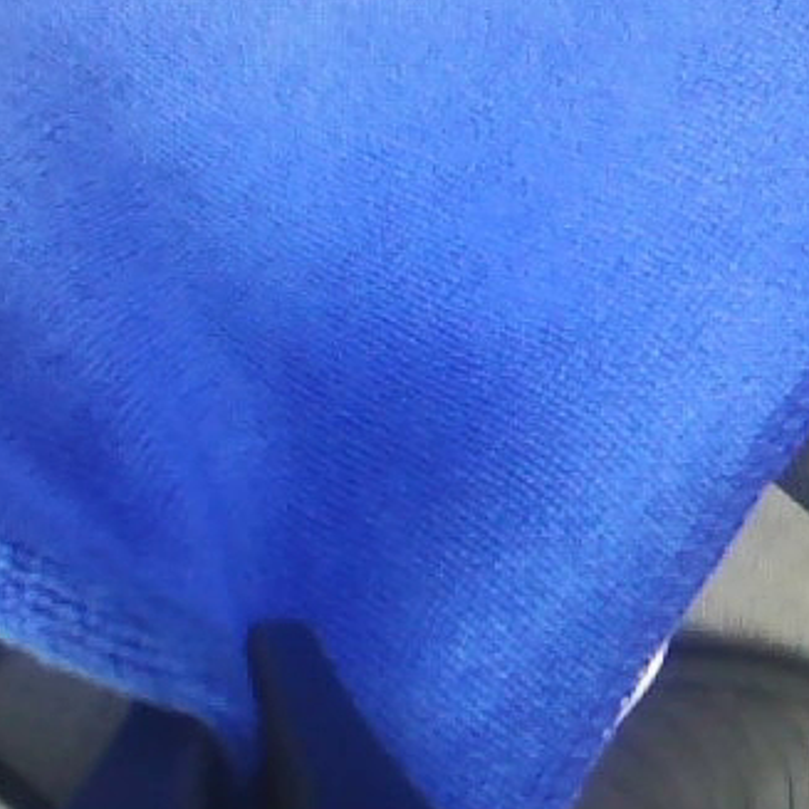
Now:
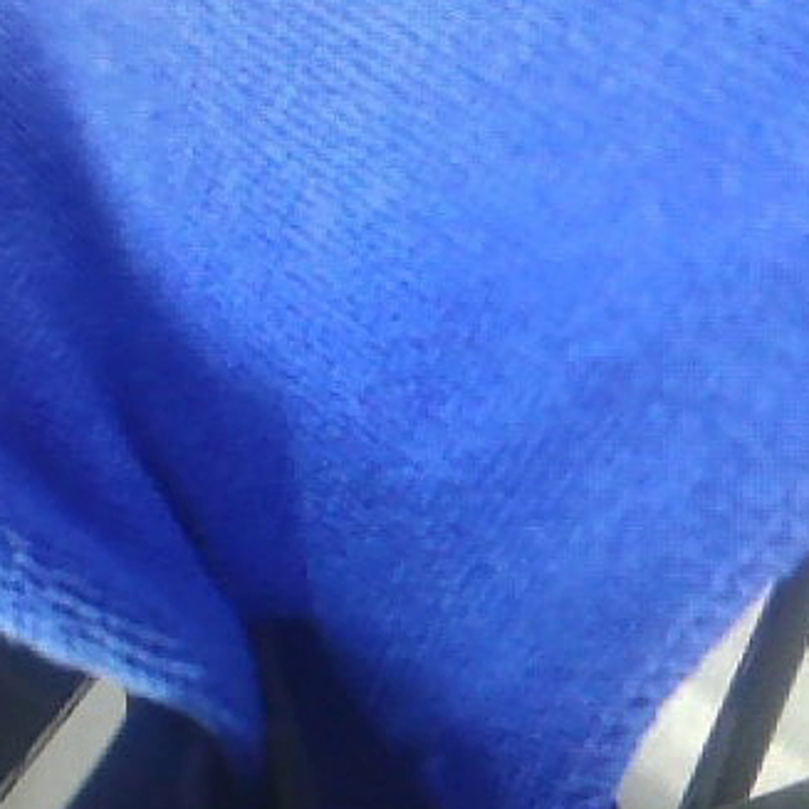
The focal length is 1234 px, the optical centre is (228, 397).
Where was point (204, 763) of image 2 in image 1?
on the gripper
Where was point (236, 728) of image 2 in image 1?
on the gripper
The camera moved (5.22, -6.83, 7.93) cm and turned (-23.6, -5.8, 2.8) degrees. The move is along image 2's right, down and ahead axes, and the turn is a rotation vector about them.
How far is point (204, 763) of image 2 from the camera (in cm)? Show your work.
Same point in image 1: it moves with the camera, so can't triangulate
Depth ≈ 9.1 cm
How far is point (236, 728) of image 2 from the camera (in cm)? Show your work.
Same point in image 1: it moves with the camera, so can't triangulate
Depth ≈ 9.7 cm
